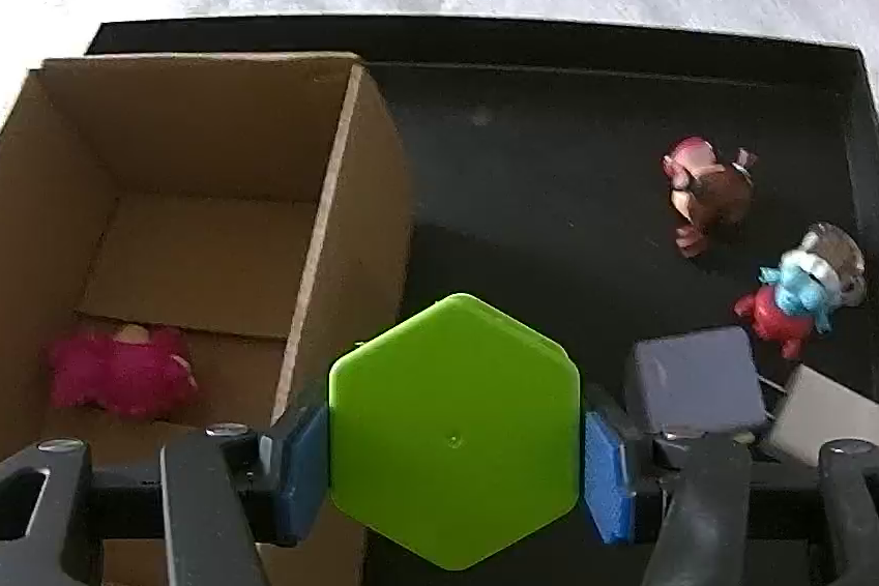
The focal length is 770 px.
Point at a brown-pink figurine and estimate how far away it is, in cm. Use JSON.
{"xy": [708, 189], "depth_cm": 32.6}
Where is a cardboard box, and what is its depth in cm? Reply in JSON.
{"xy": [231, 199], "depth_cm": 36.2}
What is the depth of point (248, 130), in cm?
31.8
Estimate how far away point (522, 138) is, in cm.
38.2
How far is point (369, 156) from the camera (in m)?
0.279
